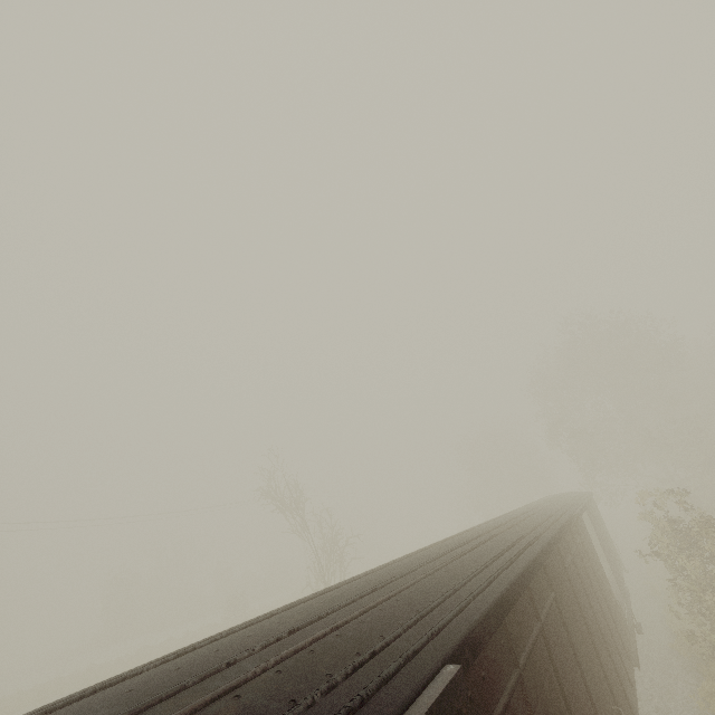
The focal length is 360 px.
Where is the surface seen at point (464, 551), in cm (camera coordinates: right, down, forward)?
(174, 316, 584)

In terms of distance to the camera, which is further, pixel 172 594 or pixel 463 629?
pixel 172 594

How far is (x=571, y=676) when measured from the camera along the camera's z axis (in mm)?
4730

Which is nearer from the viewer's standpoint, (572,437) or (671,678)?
(671,678)

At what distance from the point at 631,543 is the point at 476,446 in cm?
1694

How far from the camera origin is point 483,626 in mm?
3113

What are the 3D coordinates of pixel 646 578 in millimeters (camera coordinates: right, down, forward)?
(16573, 12662, 20516)

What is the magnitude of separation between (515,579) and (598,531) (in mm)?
14212

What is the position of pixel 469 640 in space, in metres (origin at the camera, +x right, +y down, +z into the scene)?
(0.89, 2.24, 2.83)

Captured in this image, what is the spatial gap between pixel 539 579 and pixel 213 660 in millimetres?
4630

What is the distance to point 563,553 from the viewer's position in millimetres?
7418

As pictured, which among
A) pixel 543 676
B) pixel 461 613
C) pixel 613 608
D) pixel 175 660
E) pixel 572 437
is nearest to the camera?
pixel 175 660

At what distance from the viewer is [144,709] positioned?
6.77 feet

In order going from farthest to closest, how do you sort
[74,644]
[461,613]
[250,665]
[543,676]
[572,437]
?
[74,644] → [572,437] → [543,676] → [461,613] → [250,665]

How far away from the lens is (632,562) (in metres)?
24.2

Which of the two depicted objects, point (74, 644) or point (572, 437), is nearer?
point (572, 437)

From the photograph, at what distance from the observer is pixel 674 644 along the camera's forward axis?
41.1ft

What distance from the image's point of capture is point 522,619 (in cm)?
407

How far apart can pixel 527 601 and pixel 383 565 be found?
2185 mm
